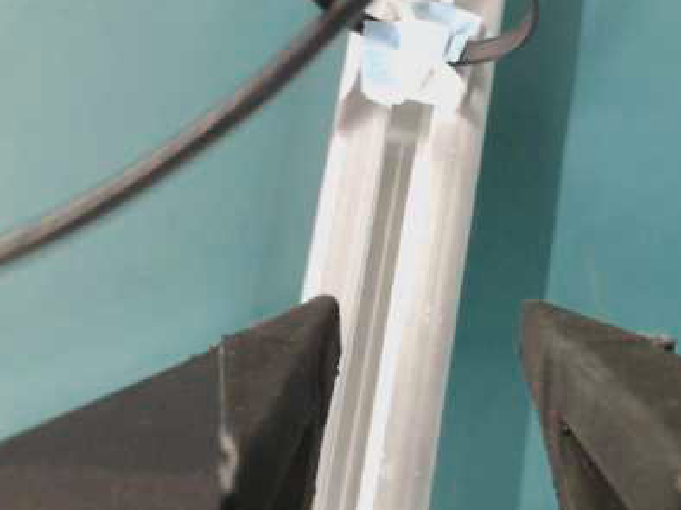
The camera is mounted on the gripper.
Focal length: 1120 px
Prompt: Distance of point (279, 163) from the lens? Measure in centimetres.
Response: 24.6

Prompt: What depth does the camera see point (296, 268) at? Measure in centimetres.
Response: 23.9

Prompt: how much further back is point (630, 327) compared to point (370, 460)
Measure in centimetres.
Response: 3.2

